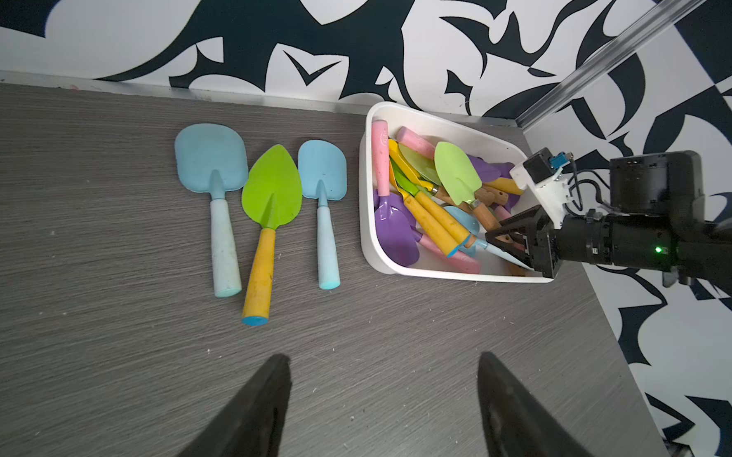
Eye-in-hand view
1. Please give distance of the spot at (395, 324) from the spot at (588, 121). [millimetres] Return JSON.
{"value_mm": 643}
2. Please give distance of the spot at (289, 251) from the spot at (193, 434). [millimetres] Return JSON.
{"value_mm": 184}
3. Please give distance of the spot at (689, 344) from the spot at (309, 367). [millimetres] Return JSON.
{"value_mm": 730}
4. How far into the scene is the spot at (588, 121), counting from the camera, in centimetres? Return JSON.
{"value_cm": 61.7}
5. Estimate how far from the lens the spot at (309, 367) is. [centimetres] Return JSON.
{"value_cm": 32.5}
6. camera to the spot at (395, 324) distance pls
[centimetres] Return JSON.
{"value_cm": 38.4}
